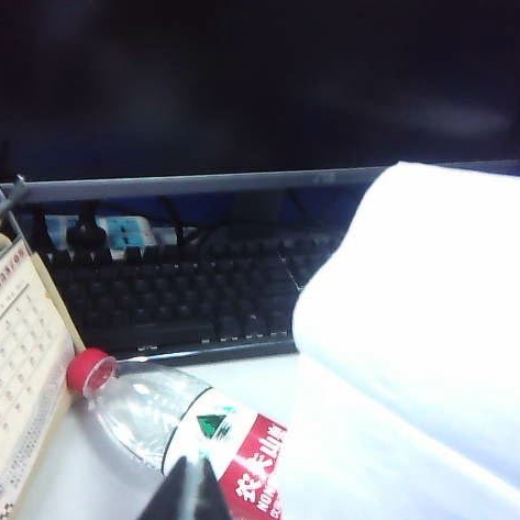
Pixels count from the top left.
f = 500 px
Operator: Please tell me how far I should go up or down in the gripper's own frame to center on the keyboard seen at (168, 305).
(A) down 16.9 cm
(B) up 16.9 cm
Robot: A
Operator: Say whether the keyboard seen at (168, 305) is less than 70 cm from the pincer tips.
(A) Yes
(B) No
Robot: A
